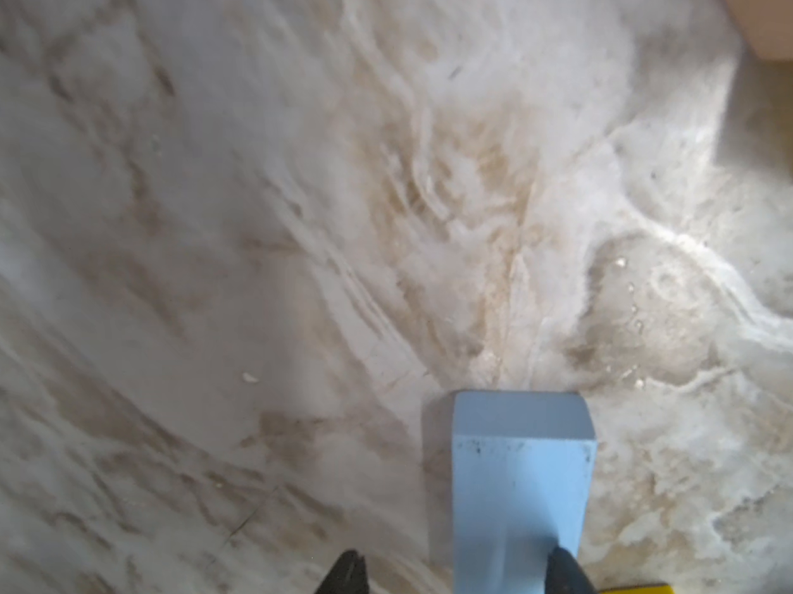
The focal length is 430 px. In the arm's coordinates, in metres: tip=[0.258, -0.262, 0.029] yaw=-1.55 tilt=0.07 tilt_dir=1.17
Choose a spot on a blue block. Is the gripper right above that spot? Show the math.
Blue block: pixel (516, 501)
Going straight down, the gripper lands at: (459, 562)
Offset right in the image ≈ 0.011 m
Offset up in the image ≈ 0.019 m
Image right, in the arm's axes = (cos(yaw), sin(yaw)) = (cos(-1.55), sin(-1.55)) = (0.021, -1.000)
Image up, in the arm's axes = (-sin(yaw), cos(yaw)) = (1.000, 0.021)
Move = offset right * image right + offset up * image up = 0.011 * (0.021, -1.000) + 0.019 * (1.000, 0.021) = (0.019, -0.011) m
New position = tip + move = (0.258, -0.262) + (0.019, -0.011) = (0.277, -0.273) m
Length of the move = sqrt(0.019^2 + (-0.011)^2) = 0.022 m
Lined up (within 0.02 m)? 0.022 >= 0.02, so no
